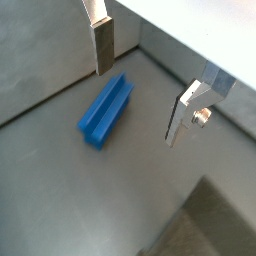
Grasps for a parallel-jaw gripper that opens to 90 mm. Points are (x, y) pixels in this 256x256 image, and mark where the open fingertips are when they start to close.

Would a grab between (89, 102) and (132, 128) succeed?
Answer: Yes

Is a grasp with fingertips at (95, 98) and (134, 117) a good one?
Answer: Yes

